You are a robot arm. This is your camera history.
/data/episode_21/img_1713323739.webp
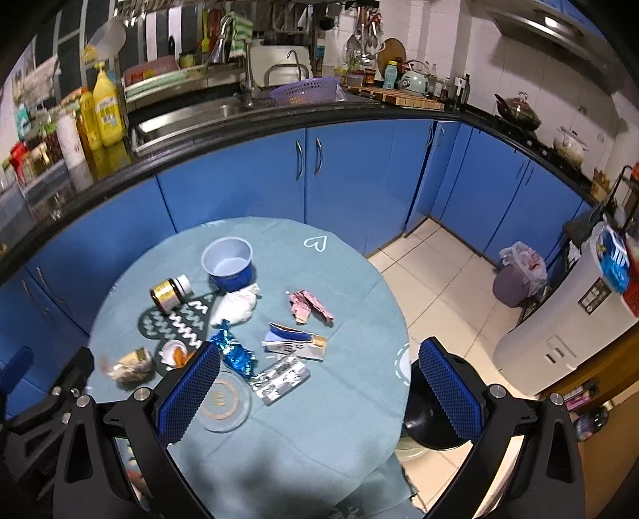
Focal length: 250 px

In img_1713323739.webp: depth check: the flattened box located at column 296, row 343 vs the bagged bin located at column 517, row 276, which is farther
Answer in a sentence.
For the flattened box located at column 296, row 343 versus the bagged bin located at column 517, row 276, the deeper object is the bagged bin.
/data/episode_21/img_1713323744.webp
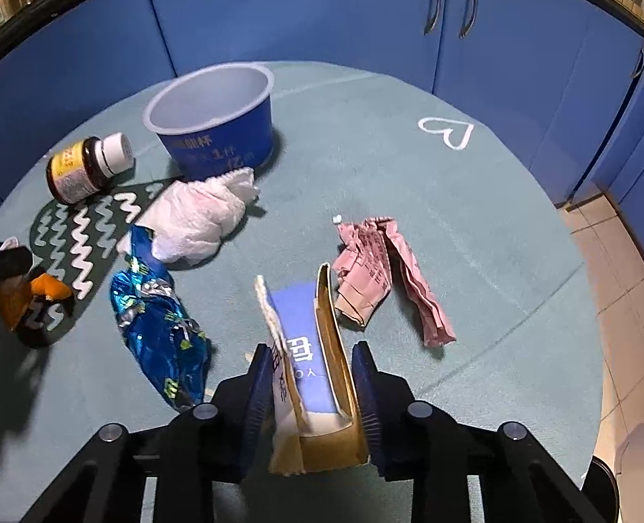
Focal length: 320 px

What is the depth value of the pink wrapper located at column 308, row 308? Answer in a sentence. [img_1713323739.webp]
The pink wrapper located at column 308, row 308 sits 0.363 m from the camera.
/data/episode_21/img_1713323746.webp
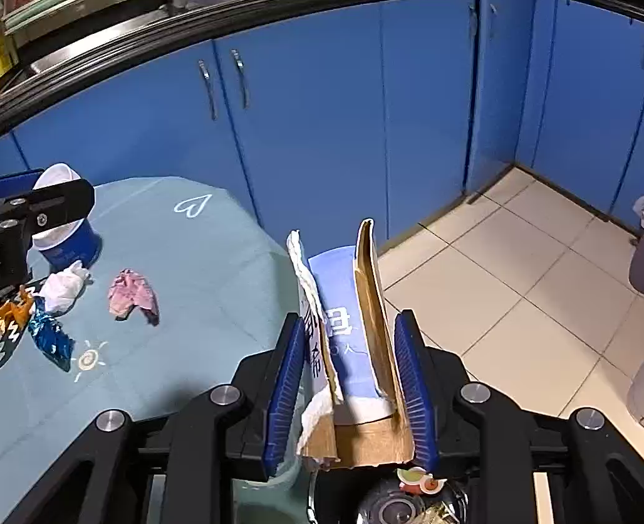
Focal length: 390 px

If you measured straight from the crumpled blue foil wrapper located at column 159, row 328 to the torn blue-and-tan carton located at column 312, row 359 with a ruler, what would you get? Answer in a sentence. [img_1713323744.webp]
Measured in 3D, the distance from the crumpled blue foil wrapper located at column 159, row 328 to the torn blue-and-tan carton located at column 312, row 359 is 0.064 m.
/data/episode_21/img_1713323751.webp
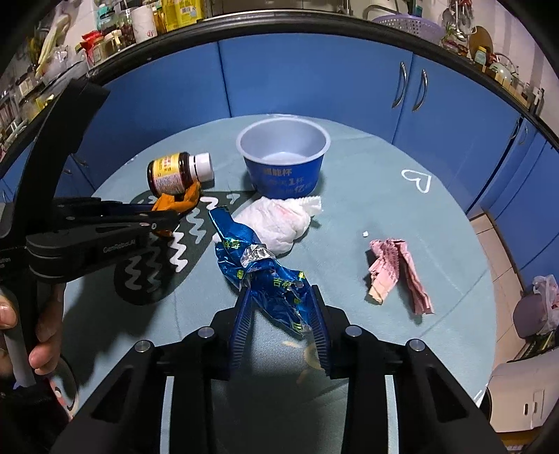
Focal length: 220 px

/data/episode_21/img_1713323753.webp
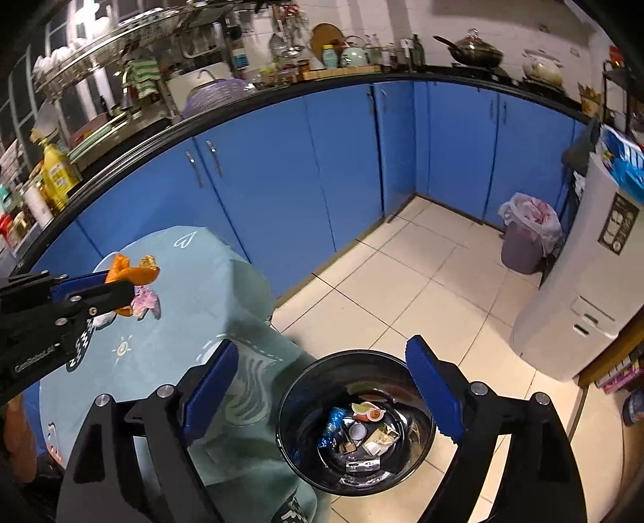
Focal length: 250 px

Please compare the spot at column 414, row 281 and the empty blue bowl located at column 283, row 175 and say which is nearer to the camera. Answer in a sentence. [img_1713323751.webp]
Comparing how far the spot at column 414, row 281 and the empty blue bowl located at column 283, row 175 are from the camera, the nearer is the spot at column 414, row 281.
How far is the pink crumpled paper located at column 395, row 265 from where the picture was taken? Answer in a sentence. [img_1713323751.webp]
The pink crumpled paper located at column 395, row 265 is at a depth of 0.147 m.
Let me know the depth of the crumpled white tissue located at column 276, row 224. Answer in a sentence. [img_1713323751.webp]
From the lens, the crumpled white tissue located at column 276, row 224 is about 0.160 m away.
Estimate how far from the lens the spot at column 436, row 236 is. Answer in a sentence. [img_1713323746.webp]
The distance between the lens and the spot at column 436, row 236 is 1.213 m.
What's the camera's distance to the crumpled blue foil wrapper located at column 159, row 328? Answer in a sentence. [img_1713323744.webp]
The crumpled blue foil wrapper located at column 159, row 328 has a depth from the camera of 0.117 m.
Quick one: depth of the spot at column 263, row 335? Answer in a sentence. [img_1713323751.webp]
The spot at column 263, row 335 appears at a camera distance of 0.138 m.
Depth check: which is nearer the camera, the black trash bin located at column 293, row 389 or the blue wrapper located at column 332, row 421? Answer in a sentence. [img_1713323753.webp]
Checking the black trash bin located at column 293, row 389 against the blue wrapper located at column 332, row 421, the one with less depth is the black trash bin.
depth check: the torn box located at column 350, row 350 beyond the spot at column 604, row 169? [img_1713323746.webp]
No.
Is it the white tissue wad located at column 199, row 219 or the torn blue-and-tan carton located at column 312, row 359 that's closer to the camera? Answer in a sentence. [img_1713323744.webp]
For the white tissue wad located at column 199, row 219 versus the torn blue-and-tan carton located at column 312, row 359, closer to the camera is the torn blue-and-tan carton.
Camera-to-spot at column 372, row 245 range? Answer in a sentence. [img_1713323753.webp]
The range from the camera to the spot at column 372, row 245 is 1.196 m.
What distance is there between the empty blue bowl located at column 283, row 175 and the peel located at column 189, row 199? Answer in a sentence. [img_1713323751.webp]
The actual distance between the empty blue bowl located at column 283, row 175 and the peel located at column 189, row 199 is close to 0.099 m.
